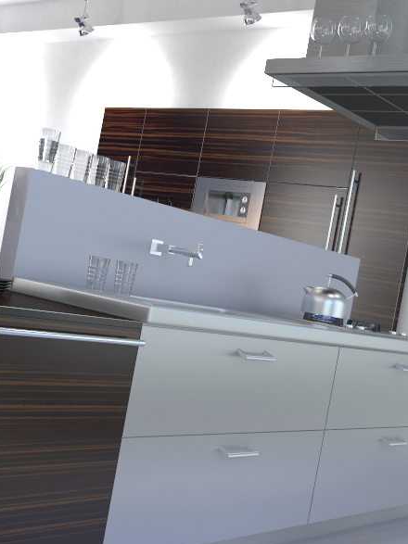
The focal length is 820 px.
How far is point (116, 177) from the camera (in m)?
3.259
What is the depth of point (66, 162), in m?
3.061
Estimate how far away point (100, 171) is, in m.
3.193
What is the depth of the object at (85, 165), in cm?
316.2
